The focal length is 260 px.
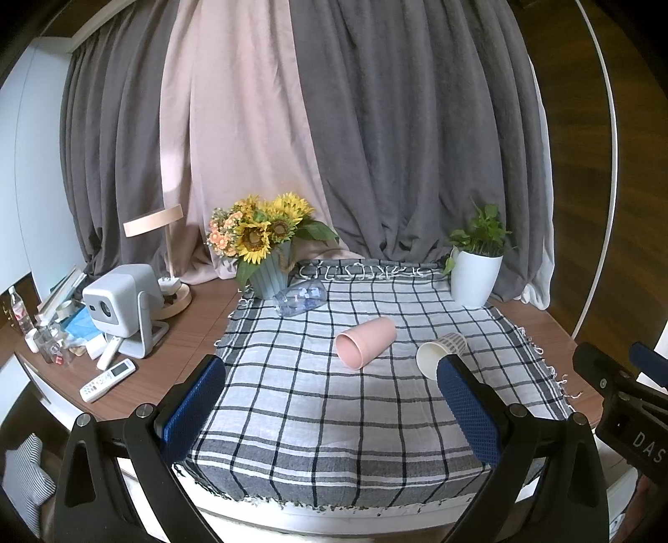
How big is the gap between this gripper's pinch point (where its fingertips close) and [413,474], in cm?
28.0

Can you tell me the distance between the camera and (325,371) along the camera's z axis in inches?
17.89

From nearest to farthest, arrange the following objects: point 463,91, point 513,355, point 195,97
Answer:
1. point 513,355
2. point 463,91
3. point 195,97

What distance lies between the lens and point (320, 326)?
22.84 inches

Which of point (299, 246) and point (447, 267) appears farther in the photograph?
point (299, 246)

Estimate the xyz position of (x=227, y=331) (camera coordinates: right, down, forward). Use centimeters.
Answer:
(-24.4, 11.2, 56.3)

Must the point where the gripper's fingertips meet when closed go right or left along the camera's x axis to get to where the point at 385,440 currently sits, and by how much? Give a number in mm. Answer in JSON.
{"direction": "right", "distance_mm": 80}

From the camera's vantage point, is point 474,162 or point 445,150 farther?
point 445,150

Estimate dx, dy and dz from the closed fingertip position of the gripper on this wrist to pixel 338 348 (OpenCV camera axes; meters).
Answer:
(0.014, 0.087, 0.345)

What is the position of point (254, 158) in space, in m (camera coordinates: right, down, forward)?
(-0.220, -0.356, 0.649)

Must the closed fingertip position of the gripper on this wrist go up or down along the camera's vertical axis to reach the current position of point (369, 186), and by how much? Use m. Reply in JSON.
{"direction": "up", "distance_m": 0.300}

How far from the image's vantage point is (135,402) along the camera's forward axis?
13.88 inches

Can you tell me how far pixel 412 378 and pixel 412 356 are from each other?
5.9 cm

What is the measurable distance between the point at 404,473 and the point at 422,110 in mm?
754

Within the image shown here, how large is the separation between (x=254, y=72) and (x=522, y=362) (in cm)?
97.9

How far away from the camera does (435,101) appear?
1.644ft

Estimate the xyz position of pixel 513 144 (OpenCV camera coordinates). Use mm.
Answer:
(470, -359, 464)

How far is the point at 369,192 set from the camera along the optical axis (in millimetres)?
668

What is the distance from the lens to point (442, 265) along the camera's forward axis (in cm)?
75.9

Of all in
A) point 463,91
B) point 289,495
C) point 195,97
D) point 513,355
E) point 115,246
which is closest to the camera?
point 289,495

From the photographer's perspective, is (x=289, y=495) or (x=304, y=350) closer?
(x=289, y=495)

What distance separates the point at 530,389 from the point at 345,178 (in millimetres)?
681

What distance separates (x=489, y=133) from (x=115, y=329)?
1024mm

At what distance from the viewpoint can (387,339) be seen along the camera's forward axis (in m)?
0.47

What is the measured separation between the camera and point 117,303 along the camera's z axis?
0.38 meters

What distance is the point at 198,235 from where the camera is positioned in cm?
80.3

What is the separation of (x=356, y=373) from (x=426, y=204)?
1.563ft
